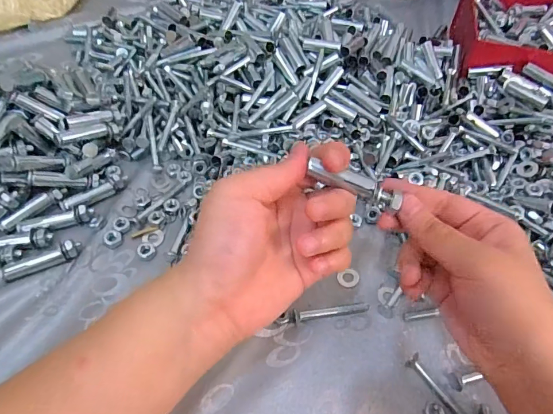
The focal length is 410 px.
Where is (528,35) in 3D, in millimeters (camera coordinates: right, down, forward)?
(273, -186, 434)

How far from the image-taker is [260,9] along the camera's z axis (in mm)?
478

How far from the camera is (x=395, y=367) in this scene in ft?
0.887

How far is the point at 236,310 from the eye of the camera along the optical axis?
20.0cm

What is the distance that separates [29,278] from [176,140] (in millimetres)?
166

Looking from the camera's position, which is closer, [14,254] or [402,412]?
[402,412]

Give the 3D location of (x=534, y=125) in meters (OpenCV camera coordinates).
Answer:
(0.232, -0.073, 0.360)

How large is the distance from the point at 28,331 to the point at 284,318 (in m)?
0.171

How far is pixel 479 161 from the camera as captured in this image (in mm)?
376

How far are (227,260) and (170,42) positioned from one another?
325 mm

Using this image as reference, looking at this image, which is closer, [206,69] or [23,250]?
[23,250]

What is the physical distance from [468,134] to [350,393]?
0.855ft

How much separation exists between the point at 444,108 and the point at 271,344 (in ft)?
0.916

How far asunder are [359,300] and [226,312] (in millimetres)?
133

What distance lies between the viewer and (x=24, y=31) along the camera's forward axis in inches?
20.33

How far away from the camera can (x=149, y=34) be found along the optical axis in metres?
0.456

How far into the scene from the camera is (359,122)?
0.395 meters

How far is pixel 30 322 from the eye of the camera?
28.5 centimetres

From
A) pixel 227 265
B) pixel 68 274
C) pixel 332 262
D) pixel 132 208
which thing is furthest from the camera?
pixel 132 208

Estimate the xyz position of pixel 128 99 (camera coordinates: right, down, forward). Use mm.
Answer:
(-140, -102, 396)

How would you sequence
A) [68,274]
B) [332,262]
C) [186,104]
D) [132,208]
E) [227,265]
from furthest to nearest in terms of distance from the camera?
[186,104]
[132,208]
[68,274]
[332,262]
[227,265]

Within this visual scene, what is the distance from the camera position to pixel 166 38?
44.2 cm
